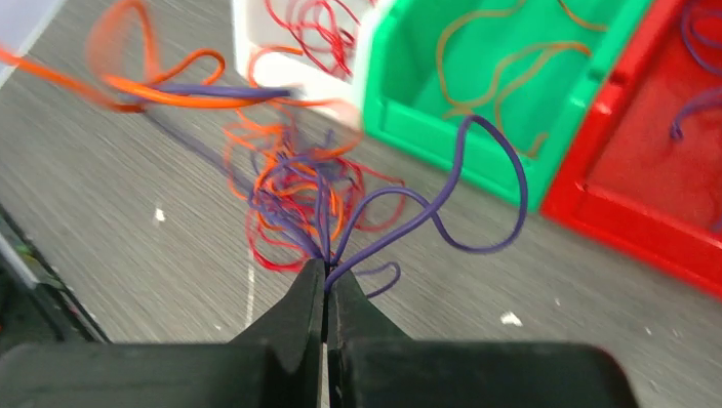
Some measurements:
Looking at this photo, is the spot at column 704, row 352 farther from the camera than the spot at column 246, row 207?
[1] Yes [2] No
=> [2] No
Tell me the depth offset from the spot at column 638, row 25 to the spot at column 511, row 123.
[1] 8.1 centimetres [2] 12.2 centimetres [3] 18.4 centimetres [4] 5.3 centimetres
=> [1] 8.1 centimetres
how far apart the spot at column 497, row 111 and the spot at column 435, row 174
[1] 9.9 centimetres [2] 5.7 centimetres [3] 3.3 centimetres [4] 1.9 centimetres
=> [2] 5.7 centimetres
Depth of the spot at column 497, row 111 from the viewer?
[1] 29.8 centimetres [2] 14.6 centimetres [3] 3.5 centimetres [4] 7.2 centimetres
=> [1] 29.8 centimetres
